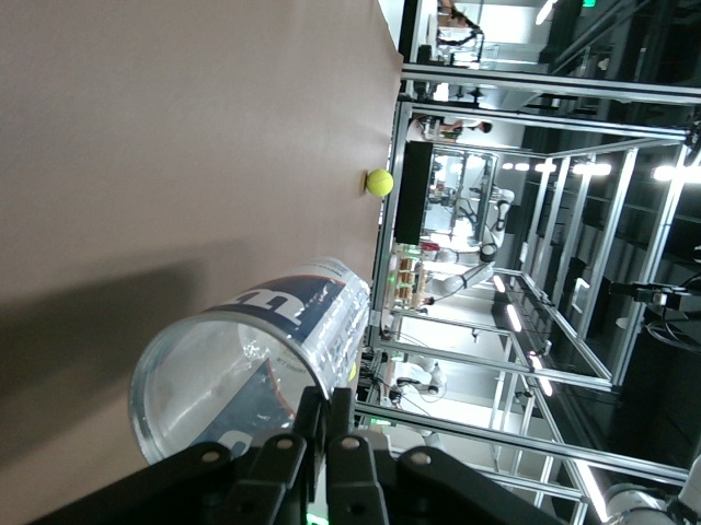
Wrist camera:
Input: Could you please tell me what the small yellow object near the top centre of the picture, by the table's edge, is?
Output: It is a tennis ball.
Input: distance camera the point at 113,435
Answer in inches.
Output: 10.1 in
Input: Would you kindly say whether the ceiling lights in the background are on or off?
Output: The ceiling lights are on.
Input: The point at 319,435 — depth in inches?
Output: 5.8 in
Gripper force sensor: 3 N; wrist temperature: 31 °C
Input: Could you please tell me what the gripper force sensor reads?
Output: 3 N
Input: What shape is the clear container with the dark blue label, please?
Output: A cylinder
